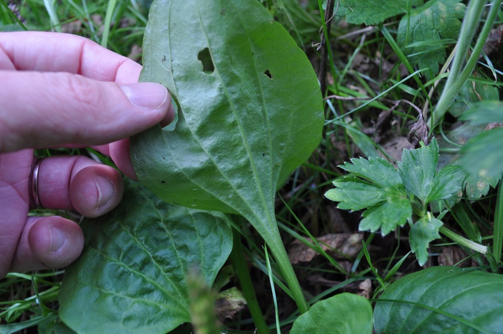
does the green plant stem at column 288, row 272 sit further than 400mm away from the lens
no

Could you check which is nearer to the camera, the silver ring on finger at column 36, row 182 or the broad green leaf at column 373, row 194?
the broad green leaf

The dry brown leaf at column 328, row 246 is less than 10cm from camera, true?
no

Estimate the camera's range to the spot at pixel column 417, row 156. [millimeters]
218mm

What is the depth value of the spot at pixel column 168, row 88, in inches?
8.9in

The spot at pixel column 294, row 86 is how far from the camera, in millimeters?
227mm

